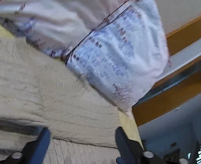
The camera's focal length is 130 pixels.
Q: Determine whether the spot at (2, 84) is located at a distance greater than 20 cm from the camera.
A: no
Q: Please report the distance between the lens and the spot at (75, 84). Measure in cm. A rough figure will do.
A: 32 cm
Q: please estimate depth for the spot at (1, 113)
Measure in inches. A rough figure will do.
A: 5 in
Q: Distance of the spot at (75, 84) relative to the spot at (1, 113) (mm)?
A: 211 mm
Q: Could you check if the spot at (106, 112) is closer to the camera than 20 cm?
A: no
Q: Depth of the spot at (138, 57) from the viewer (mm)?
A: 405 mm
